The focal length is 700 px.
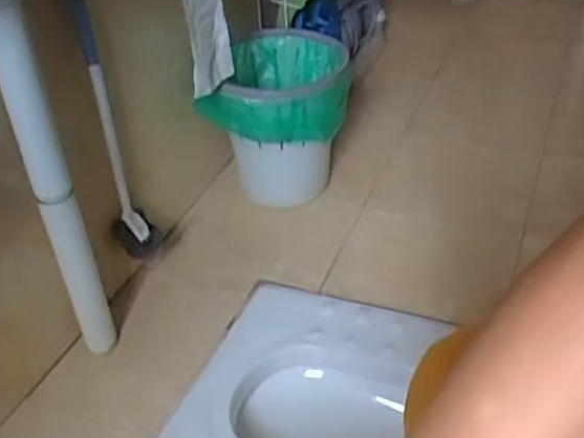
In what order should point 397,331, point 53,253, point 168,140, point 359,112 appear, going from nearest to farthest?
point 53,253 → point 397,331 → point 168,140 → point 359,112

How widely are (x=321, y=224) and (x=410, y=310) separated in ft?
0.902

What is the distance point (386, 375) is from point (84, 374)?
447 millimetres

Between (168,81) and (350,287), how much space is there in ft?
1.445

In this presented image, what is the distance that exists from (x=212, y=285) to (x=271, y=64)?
45.1 centimetres

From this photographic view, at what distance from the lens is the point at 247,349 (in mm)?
1115

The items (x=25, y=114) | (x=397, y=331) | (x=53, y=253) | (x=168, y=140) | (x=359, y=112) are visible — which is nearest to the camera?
(x=25, y=114)

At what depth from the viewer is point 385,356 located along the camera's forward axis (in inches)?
42.15

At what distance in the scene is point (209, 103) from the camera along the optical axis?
1142 mm

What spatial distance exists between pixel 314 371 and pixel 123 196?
1.332 ft

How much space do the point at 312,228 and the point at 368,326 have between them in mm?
278

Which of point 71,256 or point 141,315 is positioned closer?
point 71,256

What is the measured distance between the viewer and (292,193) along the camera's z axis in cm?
133.5

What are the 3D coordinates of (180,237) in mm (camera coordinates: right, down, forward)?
(-190, 31, 1208)

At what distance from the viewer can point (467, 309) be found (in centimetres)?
113.9

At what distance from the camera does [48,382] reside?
3.248ft

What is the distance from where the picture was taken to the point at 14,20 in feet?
2.539

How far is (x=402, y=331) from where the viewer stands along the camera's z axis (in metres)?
1.072

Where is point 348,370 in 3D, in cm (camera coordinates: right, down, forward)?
(8.8, 23.4, 108.8)

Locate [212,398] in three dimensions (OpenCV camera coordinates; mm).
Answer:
(-116, 262, 1029)

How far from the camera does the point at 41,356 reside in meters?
0.981

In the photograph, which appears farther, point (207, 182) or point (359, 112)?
point (359, 112)

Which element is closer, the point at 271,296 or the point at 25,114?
the point at 25,114
